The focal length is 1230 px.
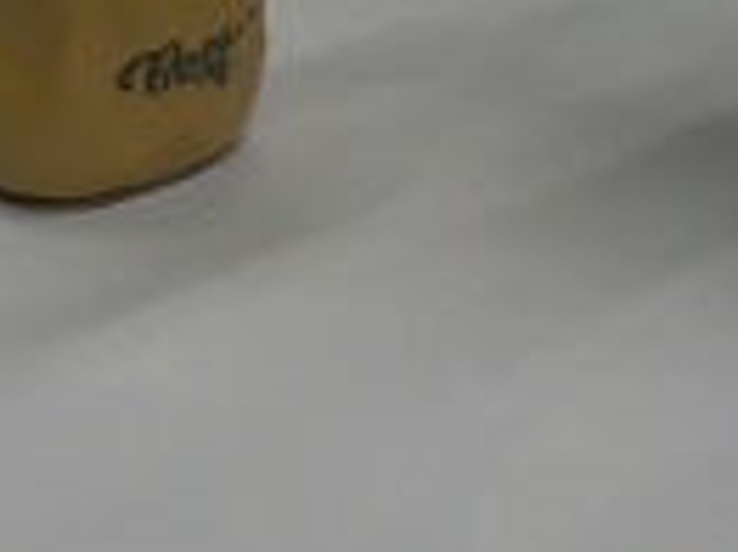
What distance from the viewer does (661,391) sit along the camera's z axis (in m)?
0.256

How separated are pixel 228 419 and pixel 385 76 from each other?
0.527ft

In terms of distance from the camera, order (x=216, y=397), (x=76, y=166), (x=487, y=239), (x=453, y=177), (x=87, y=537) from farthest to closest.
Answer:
(x=453, y=177)
(x=487, y=239)
(x=76, y=166)
(x=216, y=397)
(x=87, y=537)

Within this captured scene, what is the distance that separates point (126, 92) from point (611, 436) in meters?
0.119

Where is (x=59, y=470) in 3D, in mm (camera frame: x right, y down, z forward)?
(-53, 33, 202)

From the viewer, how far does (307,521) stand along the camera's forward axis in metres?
0.205

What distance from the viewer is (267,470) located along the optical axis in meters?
0.213

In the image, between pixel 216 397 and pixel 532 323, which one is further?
pixel 532 323

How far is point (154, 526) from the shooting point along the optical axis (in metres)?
0.197

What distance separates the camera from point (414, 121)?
335mm

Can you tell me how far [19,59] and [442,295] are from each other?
10.3 cm

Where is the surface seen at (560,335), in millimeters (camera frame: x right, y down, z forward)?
(38, 12, 265)

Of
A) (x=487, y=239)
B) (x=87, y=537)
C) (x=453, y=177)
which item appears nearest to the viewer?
(x=87, y=537)

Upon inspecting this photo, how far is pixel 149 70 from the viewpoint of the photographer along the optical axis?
25.7 centimetres

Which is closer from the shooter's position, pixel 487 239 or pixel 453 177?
pixel 487 239

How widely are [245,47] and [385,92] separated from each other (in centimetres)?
7.5

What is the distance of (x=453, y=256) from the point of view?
283 mm

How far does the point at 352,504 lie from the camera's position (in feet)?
0.692

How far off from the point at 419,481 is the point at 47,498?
0.214ft

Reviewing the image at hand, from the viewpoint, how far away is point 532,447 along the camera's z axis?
0.233 m

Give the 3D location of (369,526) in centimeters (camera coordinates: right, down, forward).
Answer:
(-0.1, 4.2, 20.8)

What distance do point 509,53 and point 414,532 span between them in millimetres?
209
